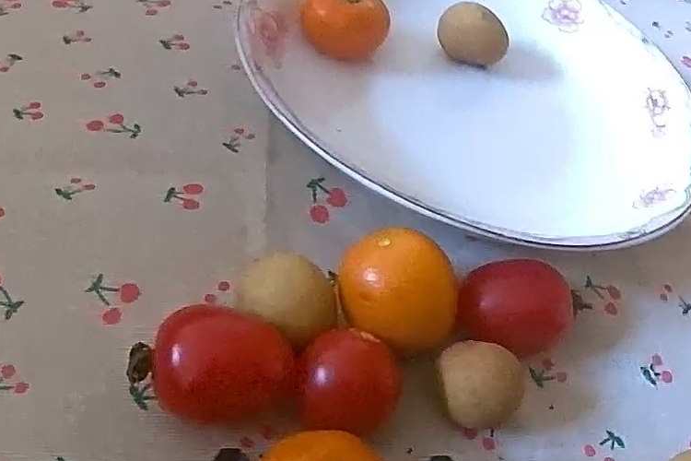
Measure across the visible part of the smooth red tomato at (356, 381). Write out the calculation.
Actual size ≈ 2.6 cm
Endpoints: (298, 381), (401, 381)
Apparent size = 401 - 298 = 103 px
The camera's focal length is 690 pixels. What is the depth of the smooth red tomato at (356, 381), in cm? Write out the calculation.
Depth = focal length · actual size / apparent size = 690 · 2.6 / 103 = 17.4 cm
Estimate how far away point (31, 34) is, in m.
0.245
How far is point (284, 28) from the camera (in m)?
0.243
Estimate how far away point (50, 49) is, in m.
0.241
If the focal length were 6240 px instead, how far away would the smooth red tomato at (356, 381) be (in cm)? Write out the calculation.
Depth = focal length · actual size / apparent size = 6240 · 2.6 / 103 = 157.5 cm
